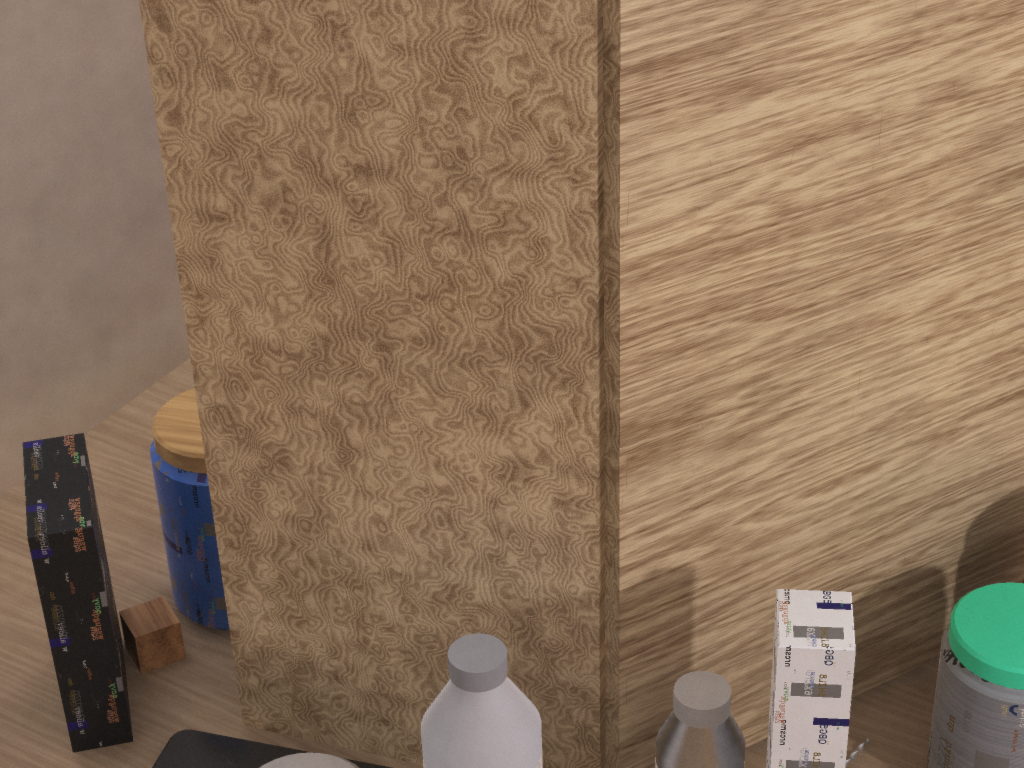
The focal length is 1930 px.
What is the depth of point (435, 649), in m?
1.083
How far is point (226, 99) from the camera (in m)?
0.929
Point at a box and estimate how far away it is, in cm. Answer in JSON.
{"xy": [76, 591], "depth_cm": 109.2}
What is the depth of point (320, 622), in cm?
110.1
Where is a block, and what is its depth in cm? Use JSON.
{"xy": [152, 634], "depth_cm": 120.1}
